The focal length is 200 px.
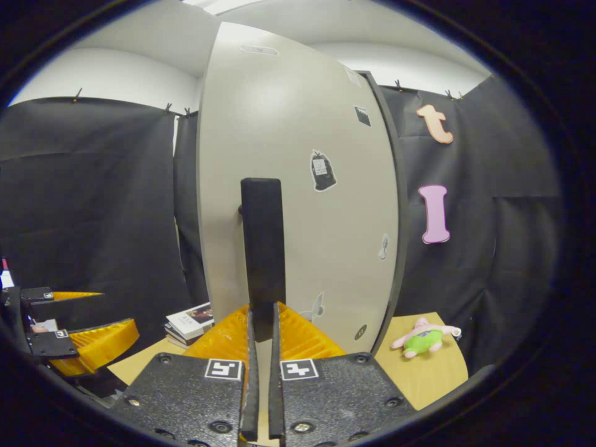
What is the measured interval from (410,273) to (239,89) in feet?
3.120

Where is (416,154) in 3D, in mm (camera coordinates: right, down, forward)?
(557, -351, 745)

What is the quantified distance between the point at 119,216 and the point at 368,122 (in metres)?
0.969

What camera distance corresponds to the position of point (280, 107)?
0.527 feet

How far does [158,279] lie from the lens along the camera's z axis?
0.754m

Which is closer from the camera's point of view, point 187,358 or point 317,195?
point 187,358

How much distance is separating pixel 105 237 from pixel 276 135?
3.067 feet

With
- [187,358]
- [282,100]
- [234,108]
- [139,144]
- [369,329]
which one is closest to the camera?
[187,358]

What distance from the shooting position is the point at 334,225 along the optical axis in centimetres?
21.1

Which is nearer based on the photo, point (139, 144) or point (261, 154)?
point (261, 154)

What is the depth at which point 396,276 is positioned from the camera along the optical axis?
13.95 inches

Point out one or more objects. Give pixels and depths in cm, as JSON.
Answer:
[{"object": "cabinet door", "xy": [294, 186], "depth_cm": 17.1}]

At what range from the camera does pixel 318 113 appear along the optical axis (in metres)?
0.194

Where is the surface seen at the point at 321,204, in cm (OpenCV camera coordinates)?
(2.3, -2.1, 19.5)

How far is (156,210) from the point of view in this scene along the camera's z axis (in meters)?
0.798

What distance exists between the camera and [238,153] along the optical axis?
0.449 feet

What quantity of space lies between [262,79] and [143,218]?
910 millimetres

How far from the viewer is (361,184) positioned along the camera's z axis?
24.9 centimetres
